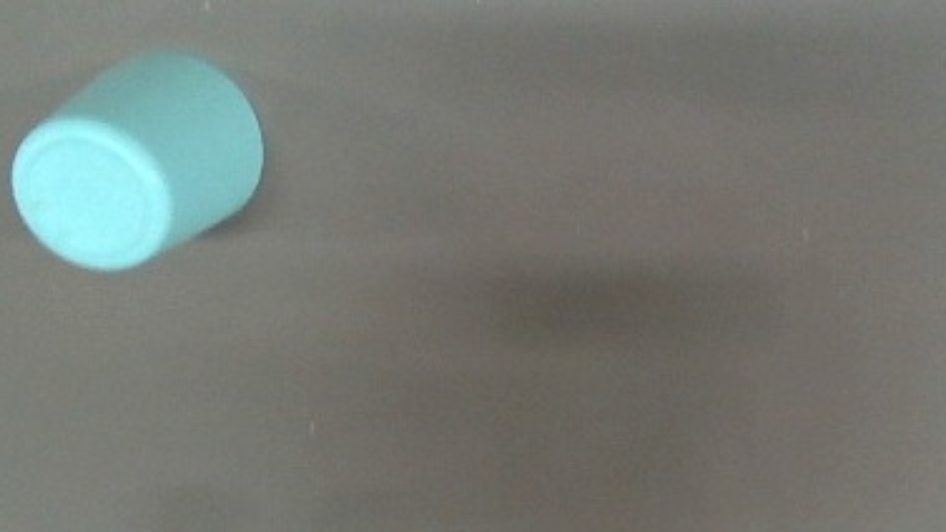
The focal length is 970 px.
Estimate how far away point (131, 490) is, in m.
0.491
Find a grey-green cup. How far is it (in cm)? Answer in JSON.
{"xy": [134, 161], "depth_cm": 33.4}
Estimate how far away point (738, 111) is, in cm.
40.9
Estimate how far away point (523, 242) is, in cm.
43.4
